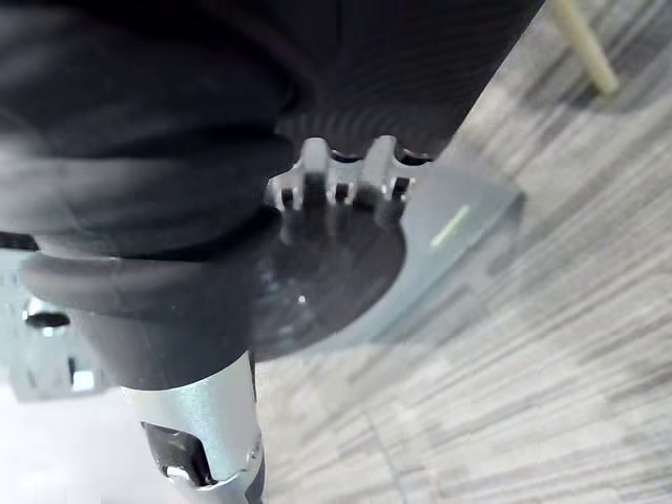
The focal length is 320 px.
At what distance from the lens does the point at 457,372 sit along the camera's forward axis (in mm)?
787

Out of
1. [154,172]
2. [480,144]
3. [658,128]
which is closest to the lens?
[154,172]

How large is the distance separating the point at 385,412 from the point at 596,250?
2.356 feet

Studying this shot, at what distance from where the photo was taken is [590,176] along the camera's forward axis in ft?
1.806

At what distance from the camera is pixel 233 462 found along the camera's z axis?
0.094 meters

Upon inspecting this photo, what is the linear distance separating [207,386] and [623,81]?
741mm

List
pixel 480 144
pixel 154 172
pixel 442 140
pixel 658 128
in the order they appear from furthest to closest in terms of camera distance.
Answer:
pixel 480 144, pixel 658 128, pixel 442 140, pixel 154 172

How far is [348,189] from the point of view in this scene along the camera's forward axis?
0.482 ft

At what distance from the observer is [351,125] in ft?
0.225

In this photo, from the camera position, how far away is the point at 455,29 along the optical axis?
0.050 m

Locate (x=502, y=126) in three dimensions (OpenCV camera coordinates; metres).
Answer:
(0.370, -0.293, 0.665)

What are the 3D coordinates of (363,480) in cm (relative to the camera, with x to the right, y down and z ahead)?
(12.7, 74.3, 109.3)

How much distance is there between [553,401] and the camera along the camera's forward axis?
618mm

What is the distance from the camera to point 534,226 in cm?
62.7

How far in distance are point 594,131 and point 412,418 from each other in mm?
800

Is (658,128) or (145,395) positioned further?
(658,128)

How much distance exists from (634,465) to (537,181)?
526 mm

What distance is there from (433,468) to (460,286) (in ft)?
1.692

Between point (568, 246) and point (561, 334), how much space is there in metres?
0.169

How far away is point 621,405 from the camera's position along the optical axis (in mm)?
535

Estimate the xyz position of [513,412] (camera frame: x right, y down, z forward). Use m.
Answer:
(0.404, 0.317, 0.682)

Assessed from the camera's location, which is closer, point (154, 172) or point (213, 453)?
point (154, 172)

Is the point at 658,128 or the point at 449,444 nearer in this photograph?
the point at 658,128
